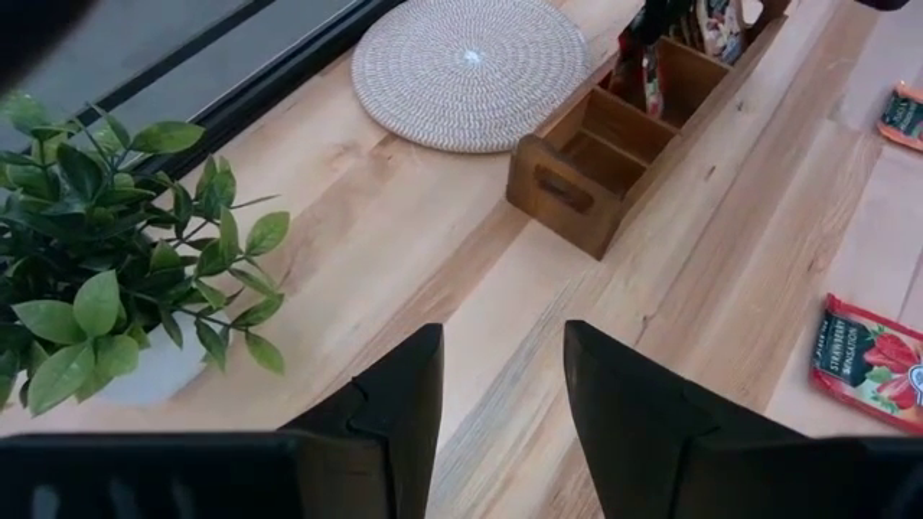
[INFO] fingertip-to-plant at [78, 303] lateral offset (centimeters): left: 15
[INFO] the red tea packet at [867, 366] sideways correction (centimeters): right: 22
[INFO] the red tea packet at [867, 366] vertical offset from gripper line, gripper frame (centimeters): down: 9
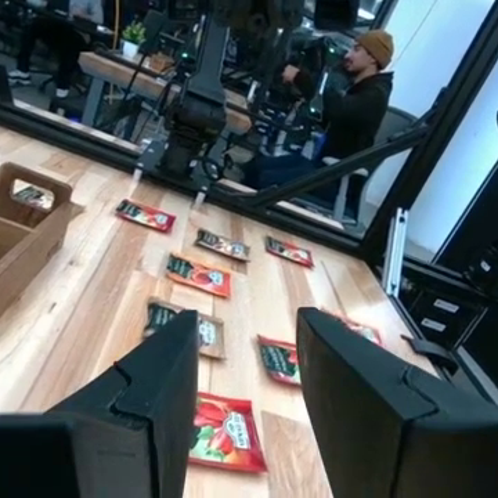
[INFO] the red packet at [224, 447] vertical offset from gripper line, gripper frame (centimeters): down: 17
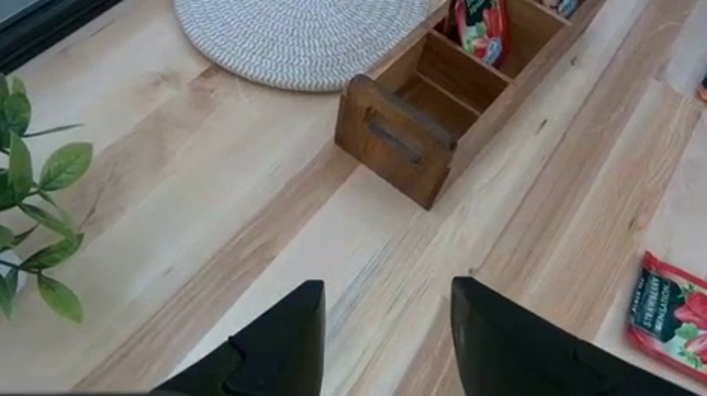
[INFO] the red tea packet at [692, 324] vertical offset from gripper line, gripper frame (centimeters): down: 10
